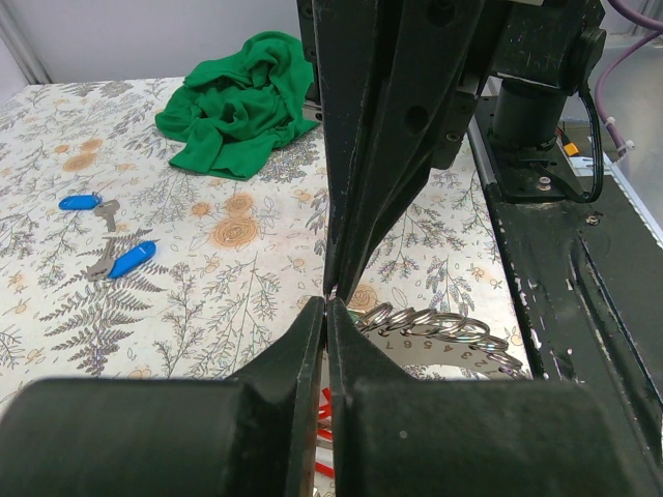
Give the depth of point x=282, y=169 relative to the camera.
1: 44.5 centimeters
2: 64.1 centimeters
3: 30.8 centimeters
1

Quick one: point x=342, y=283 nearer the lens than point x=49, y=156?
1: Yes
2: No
1

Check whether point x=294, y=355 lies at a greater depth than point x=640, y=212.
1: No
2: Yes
1

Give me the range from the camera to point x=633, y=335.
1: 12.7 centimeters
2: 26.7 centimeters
2

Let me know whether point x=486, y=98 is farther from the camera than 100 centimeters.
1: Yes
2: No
2

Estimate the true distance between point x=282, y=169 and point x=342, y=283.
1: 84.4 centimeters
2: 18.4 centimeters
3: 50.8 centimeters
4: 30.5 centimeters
4

